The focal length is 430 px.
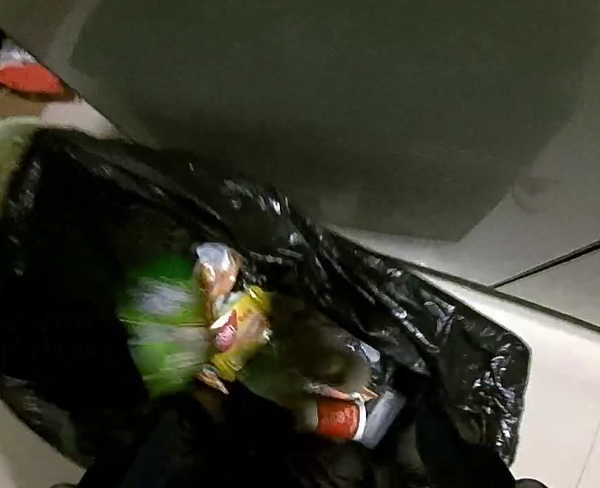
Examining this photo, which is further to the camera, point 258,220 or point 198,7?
point 258,220

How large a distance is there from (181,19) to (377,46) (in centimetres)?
8.8

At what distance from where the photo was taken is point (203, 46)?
192 millimetres

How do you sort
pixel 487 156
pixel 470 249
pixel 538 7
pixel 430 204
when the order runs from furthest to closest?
pixel 470 249 → pixel 430 204 → pixel 487 156 → pixel 538 7

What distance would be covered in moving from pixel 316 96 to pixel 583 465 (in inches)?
24.44

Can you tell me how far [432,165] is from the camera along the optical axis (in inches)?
9.86

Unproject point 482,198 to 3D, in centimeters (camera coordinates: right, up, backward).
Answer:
(12.2, 3.3, -26.8)

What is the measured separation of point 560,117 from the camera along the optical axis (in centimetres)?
15.0

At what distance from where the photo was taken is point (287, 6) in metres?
0.147

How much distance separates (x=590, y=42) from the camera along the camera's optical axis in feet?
0.339

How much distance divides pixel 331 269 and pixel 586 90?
16.2 centimetres

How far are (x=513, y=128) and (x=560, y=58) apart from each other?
2.36 inches

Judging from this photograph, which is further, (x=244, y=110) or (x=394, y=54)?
(x=244, y=110)

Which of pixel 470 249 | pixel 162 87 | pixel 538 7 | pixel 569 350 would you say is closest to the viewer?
pixel 538 7

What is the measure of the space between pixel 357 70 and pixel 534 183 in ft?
0.397

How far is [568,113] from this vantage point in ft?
0.476

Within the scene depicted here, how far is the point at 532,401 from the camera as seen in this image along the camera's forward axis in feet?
1.631

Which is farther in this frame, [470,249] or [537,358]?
[537,358]

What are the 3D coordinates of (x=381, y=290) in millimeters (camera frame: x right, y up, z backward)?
(46, -26, -234)

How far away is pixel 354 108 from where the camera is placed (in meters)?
0.215

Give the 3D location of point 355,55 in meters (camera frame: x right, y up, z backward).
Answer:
(0.023, 0.081, -0.169)

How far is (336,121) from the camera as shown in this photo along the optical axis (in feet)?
0.773

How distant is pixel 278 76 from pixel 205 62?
0.039 metres
